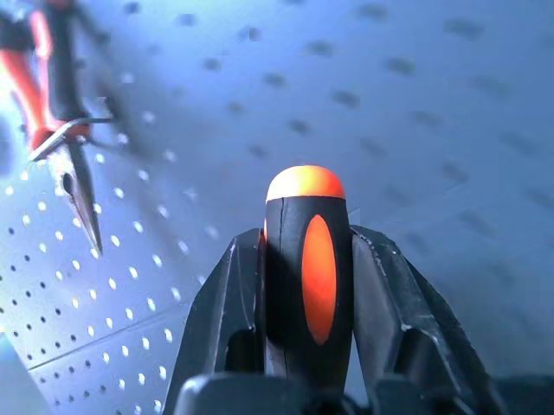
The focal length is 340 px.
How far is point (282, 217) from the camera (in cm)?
8.5
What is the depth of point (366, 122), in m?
0.138
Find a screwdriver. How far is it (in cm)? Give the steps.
Pixel: (305, 258)
Opposite edges: (306, 166), (312, 384)
Size in pixels = sqrt((312 - 306)**2 + (384 - 166)**2) = 218 px
True size ~ 5.4 cm
Distance from the camera = focal length * true size / size in pixels = 340 * 5.4 / 218 = 8.4 cm
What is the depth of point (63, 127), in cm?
16.8
